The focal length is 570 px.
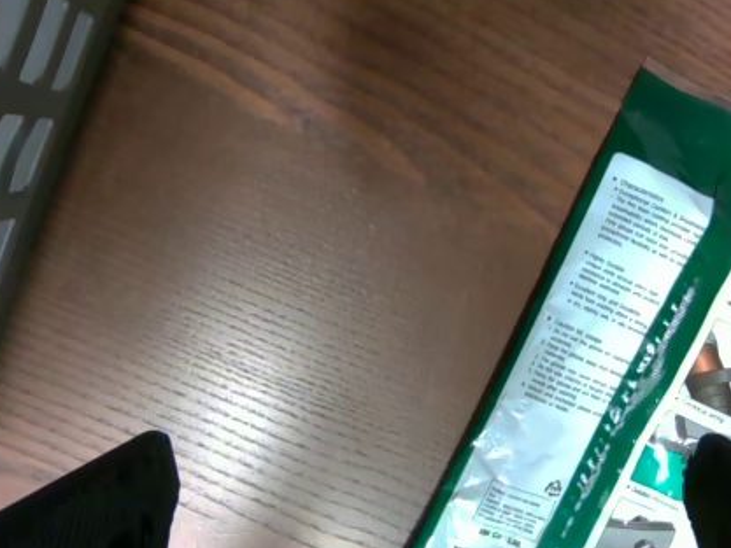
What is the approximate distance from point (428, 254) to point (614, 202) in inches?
3.37

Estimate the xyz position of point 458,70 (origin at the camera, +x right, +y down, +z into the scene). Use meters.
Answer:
(0.040, -0.087, 0.240)

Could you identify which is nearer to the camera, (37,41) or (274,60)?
(37,41)

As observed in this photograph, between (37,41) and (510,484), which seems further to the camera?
(510,484)

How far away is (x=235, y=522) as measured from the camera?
271 millimetres

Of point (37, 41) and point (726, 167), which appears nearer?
point (37, 41)

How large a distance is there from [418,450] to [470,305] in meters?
0.073

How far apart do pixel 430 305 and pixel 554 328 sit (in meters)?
0.057

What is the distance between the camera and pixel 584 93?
0.241 metres

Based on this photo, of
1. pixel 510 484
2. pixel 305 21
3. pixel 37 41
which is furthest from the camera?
pixel 510 484

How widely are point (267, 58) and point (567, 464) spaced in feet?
0.730

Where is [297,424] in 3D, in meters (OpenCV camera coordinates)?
(-0.030, 0.068, 0.263)

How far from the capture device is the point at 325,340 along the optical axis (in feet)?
0.845

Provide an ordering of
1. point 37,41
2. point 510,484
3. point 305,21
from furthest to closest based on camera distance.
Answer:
point 510,484
point 305,21
point 37,41

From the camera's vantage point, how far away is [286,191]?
0.248 metres

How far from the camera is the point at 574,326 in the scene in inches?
9.73

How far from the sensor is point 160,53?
0.239 metres

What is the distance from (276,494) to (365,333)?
86 mm

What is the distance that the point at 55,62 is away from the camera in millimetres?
188

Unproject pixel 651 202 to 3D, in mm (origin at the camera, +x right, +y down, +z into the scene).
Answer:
(127, -32, 239)

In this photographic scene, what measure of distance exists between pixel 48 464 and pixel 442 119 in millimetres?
230

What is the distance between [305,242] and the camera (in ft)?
0.823

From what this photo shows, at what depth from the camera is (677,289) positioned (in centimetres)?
24.2
